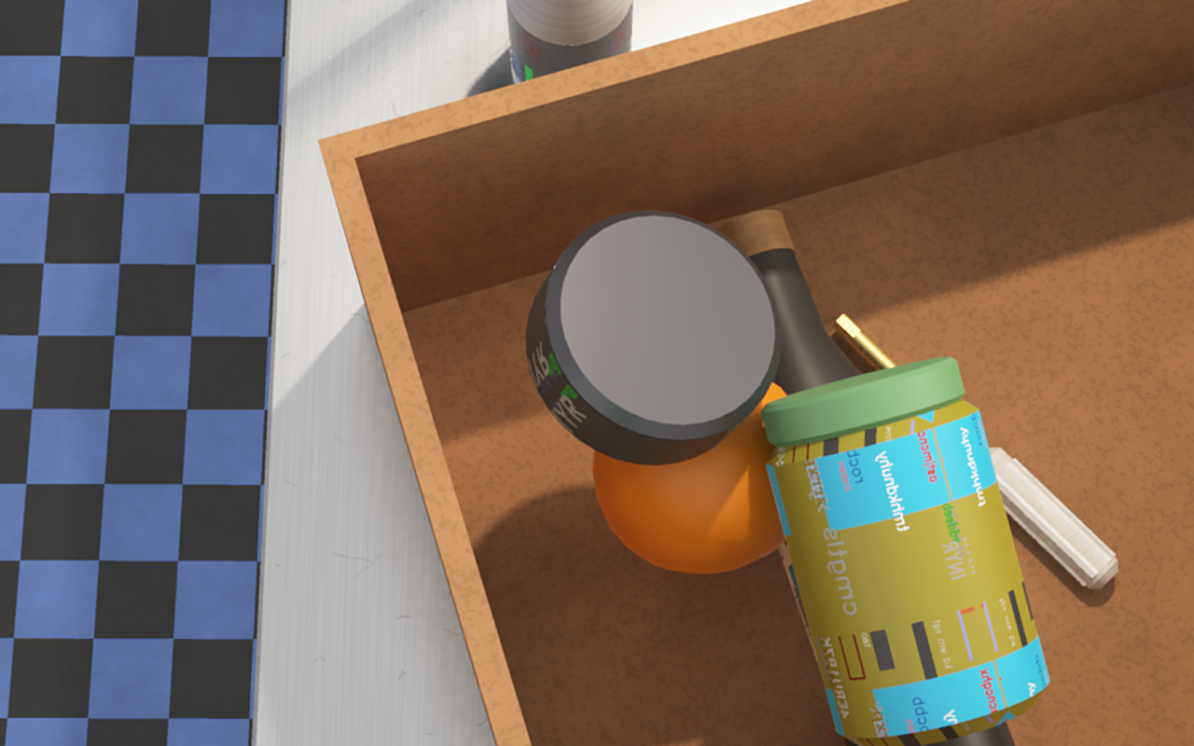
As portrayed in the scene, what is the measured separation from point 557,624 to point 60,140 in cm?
99.2

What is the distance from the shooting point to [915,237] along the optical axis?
3.168ft

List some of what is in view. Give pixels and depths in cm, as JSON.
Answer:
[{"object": "jar", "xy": [904, 556], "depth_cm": 76.6}, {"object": "screwdriver", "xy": [1021, 493], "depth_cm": 91.5}]

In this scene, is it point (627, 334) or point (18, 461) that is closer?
point (627, 334)

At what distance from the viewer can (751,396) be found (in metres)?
0.788

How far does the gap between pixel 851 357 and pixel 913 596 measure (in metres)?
0.200

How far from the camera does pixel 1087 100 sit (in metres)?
0.967

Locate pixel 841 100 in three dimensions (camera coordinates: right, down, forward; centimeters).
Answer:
(9.3, -10.4, 88.3)

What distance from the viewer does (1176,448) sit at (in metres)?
0.938

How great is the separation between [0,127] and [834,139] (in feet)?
3.386

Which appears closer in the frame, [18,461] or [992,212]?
[992,212]

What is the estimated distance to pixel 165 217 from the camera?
176.2 centimetres

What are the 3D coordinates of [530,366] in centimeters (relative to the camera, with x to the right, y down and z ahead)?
(-2.3, -0.2, 80.1)

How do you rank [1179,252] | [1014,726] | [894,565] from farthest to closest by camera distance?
[1179,252]
[1014,726]
[894,565]

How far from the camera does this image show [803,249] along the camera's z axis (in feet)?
3.162

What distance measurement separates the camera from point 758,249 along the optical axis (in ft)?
3.005

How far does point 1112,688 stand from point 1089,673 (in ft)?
0.034

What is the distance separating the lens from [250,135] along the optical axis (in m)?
1.783
